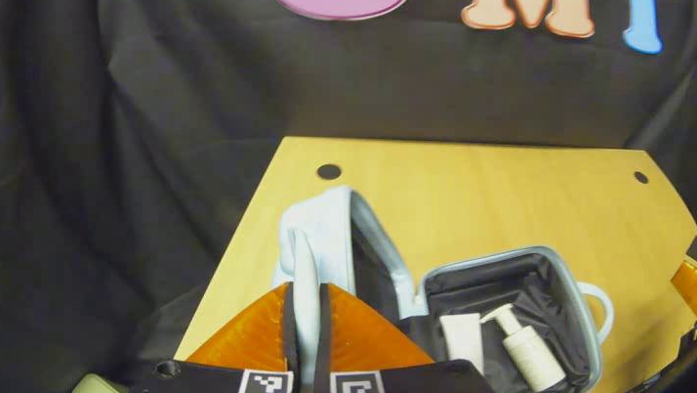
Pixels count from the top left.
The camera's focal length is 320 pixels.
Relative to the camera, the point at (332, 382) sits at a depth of 7.0 centimetres.
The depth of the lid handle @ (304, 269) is 13.7 centimetres.
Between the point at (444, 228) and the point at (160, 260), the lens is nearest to the point at (444, 228).
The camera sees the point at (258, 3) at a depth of 45.0 centimetres.
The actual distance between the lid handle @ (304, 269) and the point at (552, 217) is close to 56.5 centimetres.
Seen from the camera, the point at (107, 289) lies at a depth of 62.4 centimetres.
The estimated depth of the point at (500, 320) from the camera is 36.2 centimetres.
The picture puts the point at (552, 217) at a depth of 51.7 centimetres.
